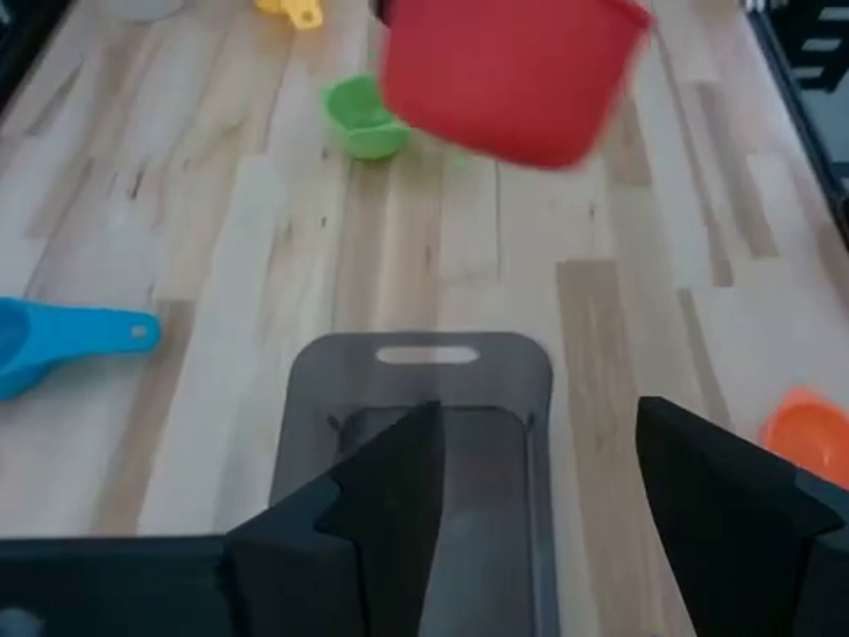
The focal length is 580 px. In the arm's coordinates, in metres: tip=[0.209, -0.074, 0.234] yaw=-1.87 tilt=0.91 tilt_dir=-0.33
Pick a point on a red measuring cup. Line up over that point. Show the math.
Red measuring cup: at (503, 68)
Spot straight below the gripper: (490, 594)
Offset right in the image ≈ -0.005 m, ignoring height (the point only appears right of the landing spot because of the viewpoint)
Offset up in the image ≈ 0.105 m
Image right, in the arm's axes = (cos(yaw), sin(yaw)) = (cos(-1.87), sin(-1.87)) = (-0.295, -0.956)
Image up, in the arm's axes = (-sin(yaw), cos(yaw)) = (0.956, -0.295)
Move = offset right × image right + offset up × image up = -0.005 × (-0.295, -0.956) + 0.105 × (0.956, -0.295) = (0.102, -0.026) m
Goal = tip + move = (0.209, -0.074) + (0.102, -0.026) = (0.311, -0.100) m
Length of the move = √(0.102² + (-0.026)²) = 0.105 m
Already lined up (within 0.02 m)? 0.105 ≥ 0.02, so no
